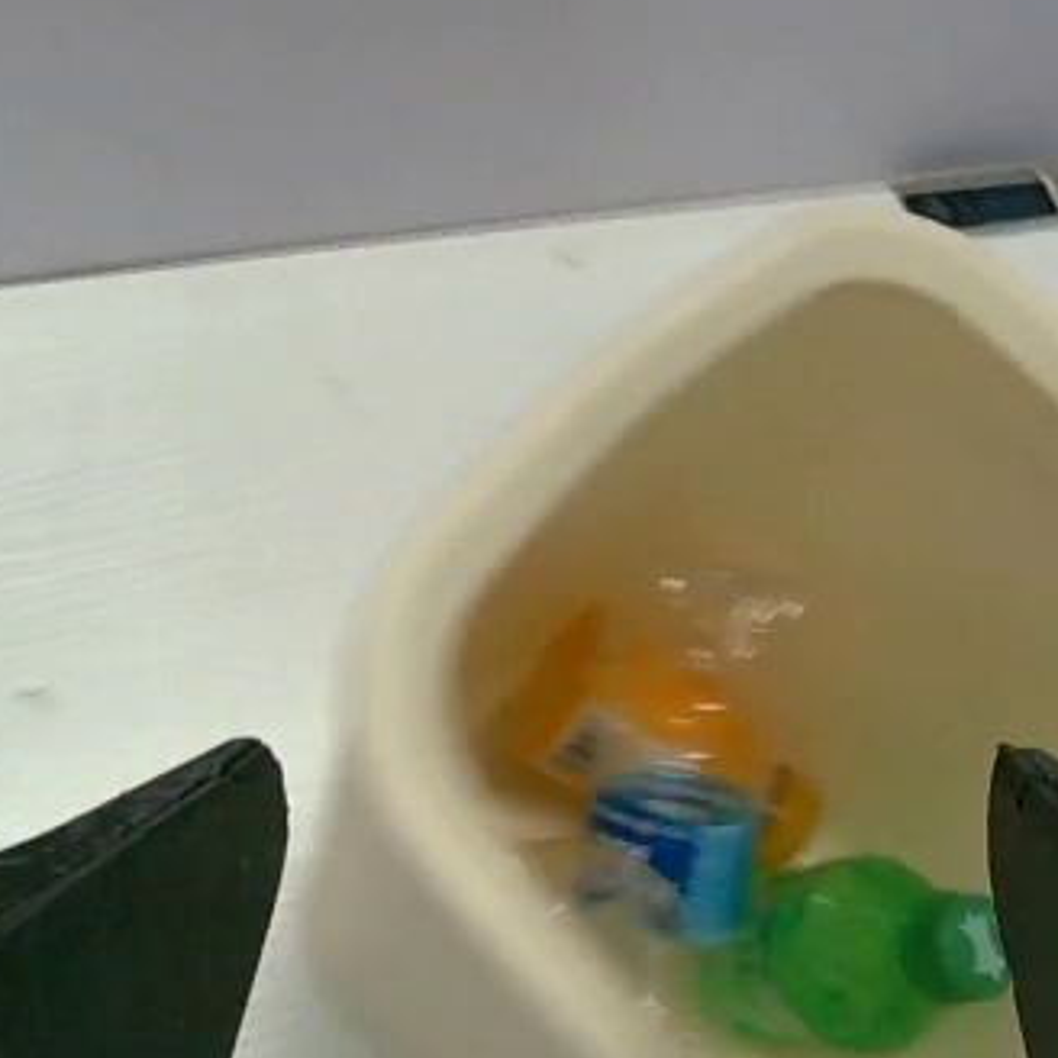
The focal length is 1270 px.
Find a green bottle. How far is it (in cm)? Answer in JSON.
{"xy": [862, 949], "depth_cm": 28.6}
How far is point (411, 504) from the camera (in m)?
0.514
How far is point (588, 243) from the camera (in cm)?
59.2
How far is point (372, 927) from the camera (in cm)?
28.6
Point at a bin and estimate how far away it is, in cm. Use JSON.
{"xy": [869, 417], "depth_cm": 33.7}
